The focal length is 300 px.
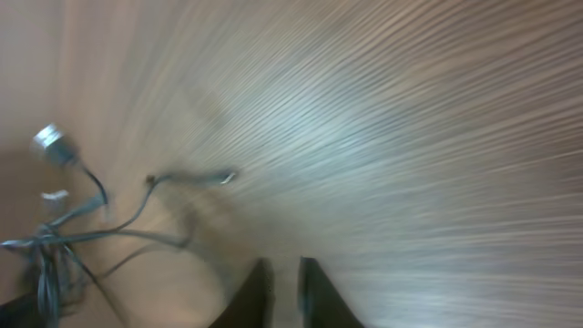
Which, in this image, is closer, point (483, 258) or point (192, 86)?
point (483, 258)

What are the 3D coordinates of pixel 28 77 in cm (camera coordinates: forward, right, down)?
(58.8, -52.3, -17.1)

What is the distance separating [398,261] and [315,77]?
0.116 m

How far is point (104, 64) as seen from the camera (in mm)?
408

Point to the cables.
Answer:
(56, 245)

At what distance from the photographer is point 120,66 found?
369 millimetres

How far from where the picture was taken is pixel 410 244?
0.159 m

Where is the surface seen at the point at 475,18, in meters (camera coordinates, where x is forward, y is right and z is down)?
(0.115, 0.074, -0.057)

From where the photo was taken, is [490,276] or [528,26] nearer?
[528,26]

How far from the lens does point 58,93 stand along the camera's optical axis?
64.4cm

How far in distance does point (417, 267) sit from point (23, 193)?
1.042 m

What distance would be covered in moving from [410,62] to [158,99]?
0.273m

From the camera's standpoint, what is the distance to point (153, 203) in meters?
0.410

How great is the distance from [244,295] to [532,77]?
0.409 feet

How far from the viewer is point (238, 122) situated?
0.768 feet

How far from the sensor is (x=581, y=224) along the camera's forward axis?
109 mm

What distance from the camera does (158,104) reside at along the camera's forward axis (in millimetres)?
324
